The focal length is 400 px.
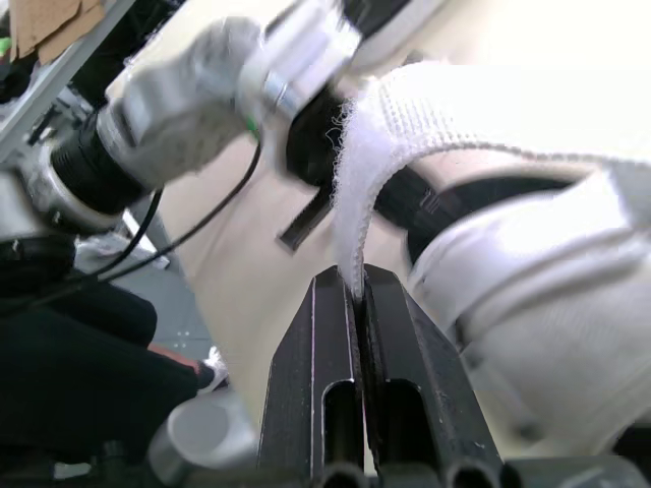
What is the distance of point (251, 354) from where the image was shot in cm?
25.0

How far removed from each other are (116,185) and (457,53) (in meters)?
0.24

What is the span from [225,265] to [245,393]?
98 millimetres

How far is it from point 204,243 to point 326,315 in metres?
0.27

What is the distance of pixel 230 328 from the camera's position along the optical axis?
26.8cm

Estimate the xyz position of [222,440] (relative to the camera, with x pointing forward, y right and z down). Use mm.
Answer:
(406, -110, 199)

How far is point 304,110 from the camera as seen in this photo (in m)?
0.17

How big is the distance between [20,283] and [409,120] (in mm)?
304

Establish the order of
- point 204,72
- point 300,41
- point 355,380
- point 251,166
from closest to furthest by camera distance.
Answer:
point 355,380 < point 300,41 < point 204,72 < point 251,166

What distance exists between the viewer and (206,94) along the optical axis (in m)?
0.22

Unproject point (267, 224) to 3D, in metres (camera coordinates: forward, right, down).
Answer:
(0.292, -0.046, -0.017)

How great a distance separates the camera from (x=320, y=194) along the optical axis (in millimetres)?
213

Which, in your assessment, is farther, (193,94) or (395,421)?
(193,94)

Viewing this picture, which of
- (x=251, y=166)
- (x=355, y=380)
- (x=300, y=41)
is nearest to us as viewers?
(x=355, y=380)

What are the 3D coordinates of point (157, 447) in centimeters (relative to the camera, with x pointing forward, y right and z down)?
(40.6, -17.8, 20.7)

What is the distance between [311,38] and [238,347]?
0.19m

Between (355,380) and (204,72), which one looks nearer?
(355,380)

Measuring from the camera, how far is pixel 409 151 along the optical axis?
0.07 meters

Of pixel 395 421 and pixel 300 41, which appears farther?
pixel 300 41

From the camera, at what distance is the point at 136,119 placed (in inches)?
8.95

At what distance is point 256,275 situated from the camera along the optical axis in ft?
0.91

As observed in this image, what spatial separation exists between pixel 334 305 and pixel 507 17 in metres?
0.26

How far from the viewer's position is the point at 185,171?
0.865ft
